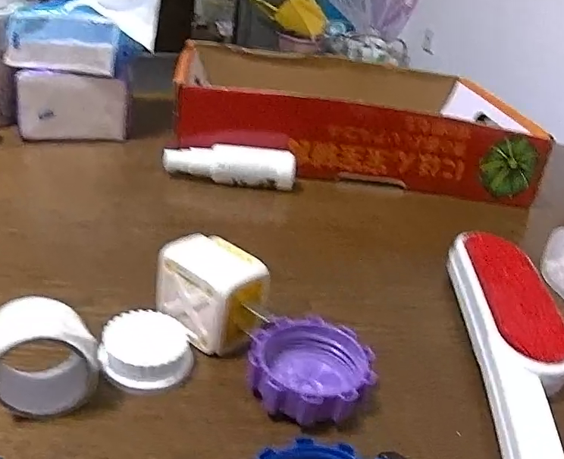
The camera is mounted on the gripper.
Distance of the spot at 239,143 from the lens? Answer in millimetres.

444 millimeters.

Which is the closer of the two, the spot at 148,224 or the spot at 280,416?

The spot at 280,416.

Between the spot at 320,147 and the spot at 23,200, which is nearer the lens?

The spot at 23,200.

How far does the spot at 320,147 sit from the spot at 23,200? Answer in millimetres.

230 millimeters.

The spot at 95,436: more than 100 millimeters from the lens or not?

Yep.

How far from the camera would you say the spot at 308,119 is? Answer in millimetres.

439 millimeters.

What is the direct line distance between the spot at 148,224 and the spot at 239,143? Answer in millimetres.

117 millimeters.

